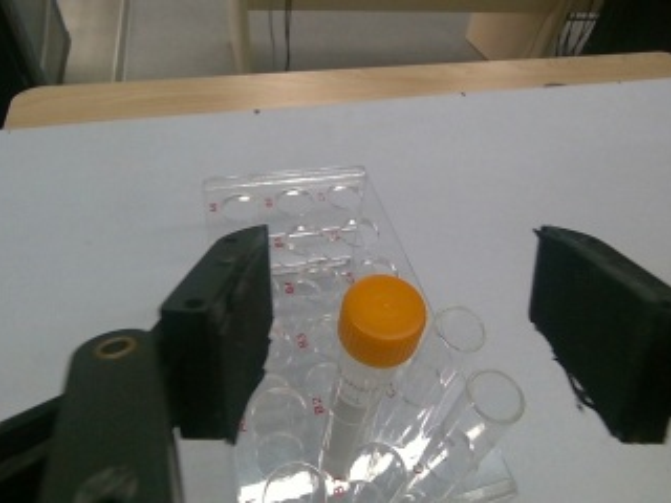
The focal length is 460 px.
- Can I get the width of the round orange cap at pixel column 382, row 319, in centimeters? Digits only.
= 1.9
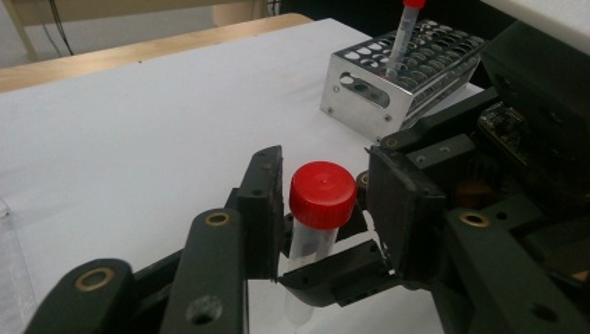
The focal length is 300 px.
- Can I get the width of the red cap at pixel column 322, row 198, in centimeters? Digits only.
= 2.1
